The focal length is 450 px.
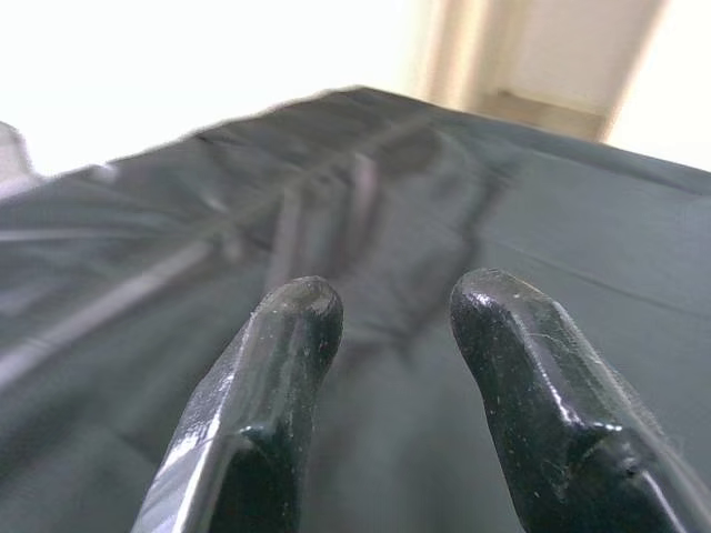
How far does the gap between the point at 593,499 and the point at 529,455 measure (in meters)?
0.01

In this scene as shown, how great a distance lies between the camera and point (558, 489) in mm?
62

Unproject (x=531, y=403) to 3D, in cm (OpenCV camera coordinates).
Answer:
(2.5, 2.0, 6.5)

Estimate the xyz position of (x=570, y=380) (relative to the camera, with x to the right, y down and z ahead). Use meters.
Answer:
(0.029, 0.015, 0.062)

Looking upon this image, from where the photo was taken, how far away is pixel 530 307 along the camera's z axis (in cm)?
7.4

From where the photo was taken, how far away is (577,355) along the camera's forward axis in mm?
65

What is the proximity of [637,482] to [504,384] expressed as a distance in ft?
0.07

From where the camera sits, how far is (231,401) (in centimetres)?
6.1

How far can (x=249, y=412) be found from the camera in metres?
0.06

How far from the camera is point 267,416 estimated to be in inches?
2.37

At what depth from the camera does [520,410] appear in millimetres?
68

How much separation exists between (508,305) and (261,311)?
4.2 centimetres

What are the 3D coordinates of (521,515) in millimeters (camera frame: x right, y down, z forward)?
(26, 39, 71)

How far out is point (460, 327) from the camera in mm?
95

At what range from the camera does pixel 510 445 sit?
0.07 meters

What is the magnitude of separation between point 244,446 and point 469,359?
5.1cm
